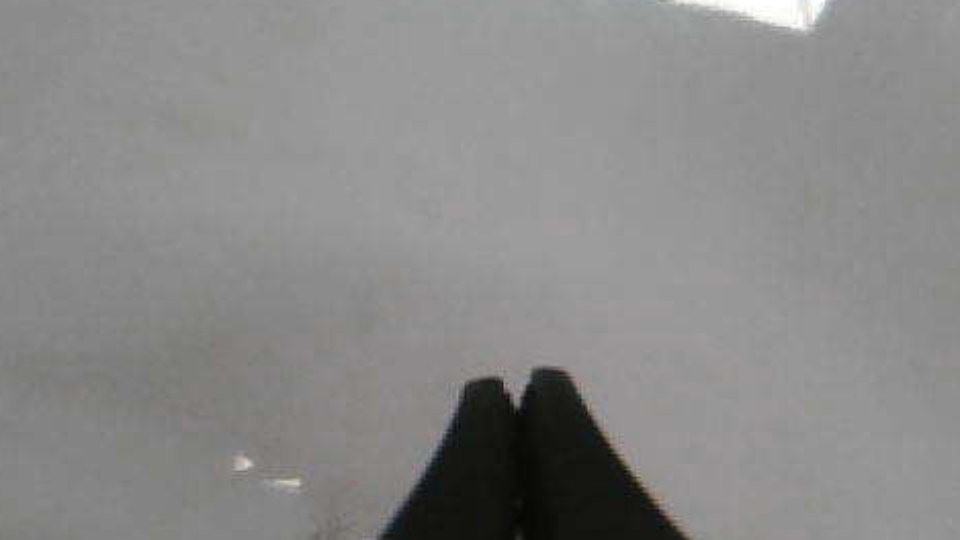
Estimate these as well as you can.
In the picture from the camera on the wrist, what's the up/down difference between the whiteboard located at (471,183) and the gripper's direction line? -> The TCP, moving up or down in the tool frame to center on the whiteboard located at (471,183), needs to go 0.3cm up.
What's the distance from my viewpoint to the whiteboard located at (471,183)? -> The whiteboard located at (471,183) appears at a camera distance of 19.2cm.
side-to-side offset of the whiteboard located at (471,183) from fingertips -> With respect to the gripper tips, the lateral displacement of the whiteboard located at (471,183) is 0.8cm to the left.
